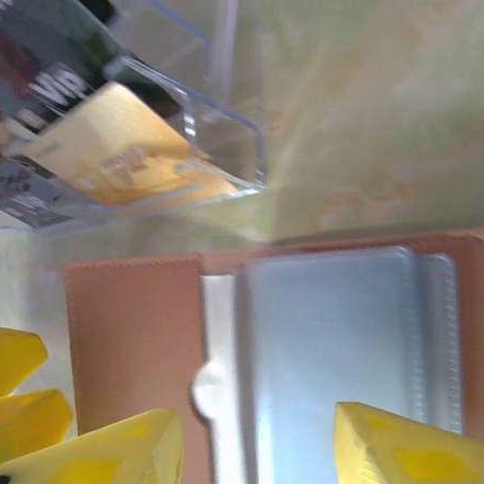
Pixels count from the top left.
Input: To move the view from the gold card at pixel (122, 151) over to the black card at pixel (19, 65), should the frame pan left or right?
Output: left
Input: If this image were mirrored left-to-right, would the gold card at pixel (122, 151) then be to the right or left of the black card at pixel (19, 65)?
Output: left
